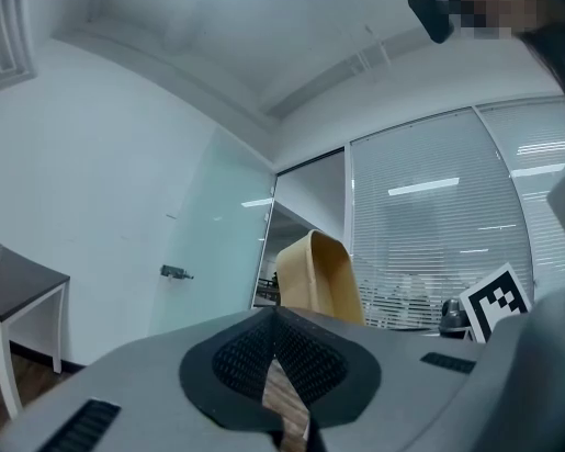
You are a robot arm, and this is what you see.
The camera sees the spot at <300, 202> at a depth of 295.7 cm.
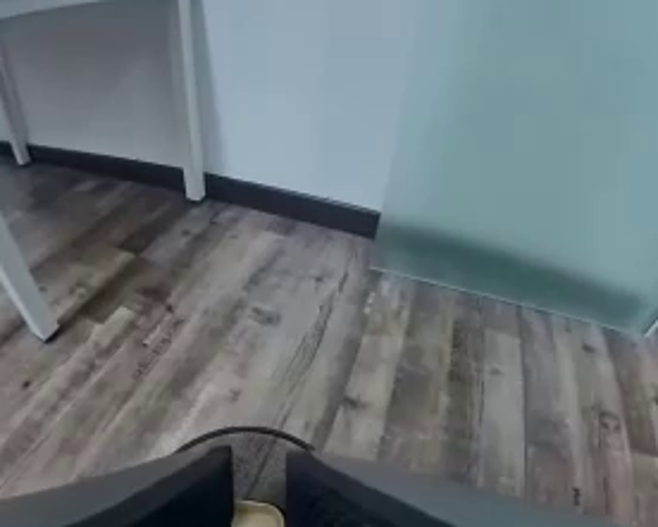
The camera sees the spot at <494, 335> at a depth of 99.0 cm.
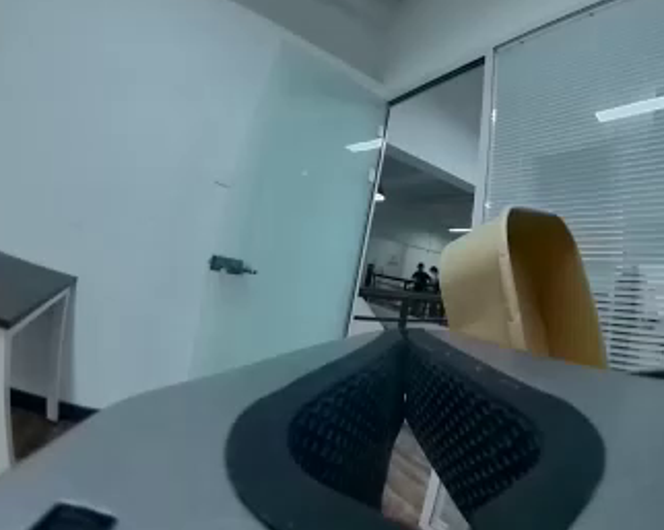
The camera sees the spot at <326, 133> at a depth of 206.6 cm.
